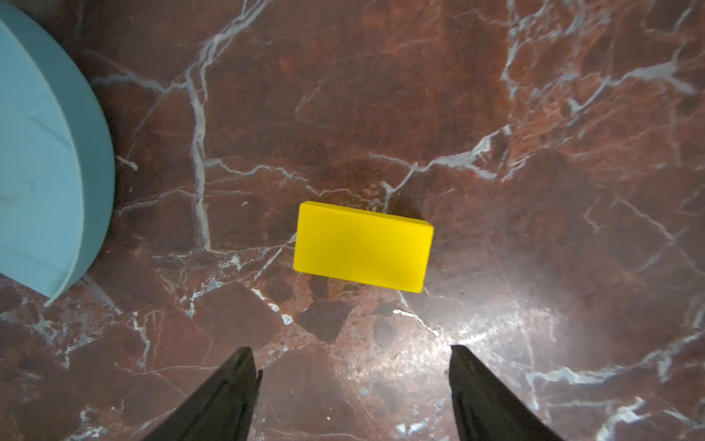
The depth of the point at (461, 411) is 8.6 centimetres.
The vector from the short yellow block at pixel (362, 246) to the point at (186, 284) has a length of 10.1 centimetres.
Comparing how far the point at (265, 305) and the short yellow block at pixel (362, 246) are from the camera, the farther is the point at (265, 305).
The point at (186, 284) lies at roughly 13.6 centimetres from the camera.
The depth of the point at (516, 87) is 11.1 centimetres.
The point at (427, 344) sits 13.3 centimetres from the camera.
